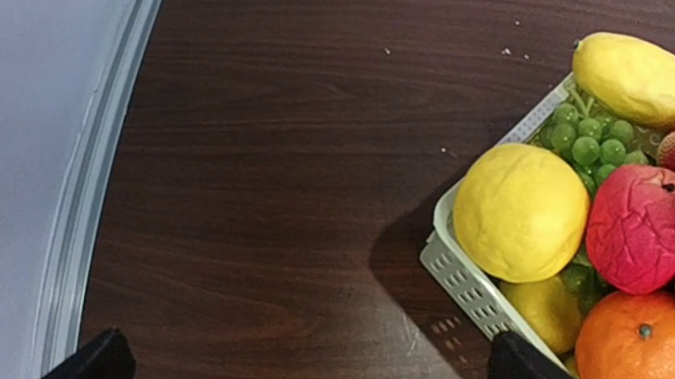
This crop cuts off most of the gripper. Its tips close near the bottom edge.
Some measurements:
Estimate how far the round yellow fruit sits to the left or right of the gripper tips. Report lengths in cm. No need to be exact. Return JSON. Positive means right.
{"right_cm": 10}
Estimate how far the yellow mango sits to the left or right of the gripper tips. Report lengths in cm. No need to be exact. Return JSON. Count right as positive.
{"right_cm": 22}
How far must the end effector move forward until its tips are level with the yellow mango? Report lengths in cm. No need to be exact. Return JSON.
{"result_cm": 17}
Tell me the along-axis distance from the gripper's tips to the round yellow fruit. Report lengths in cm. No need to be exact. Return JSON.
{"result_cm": 10}
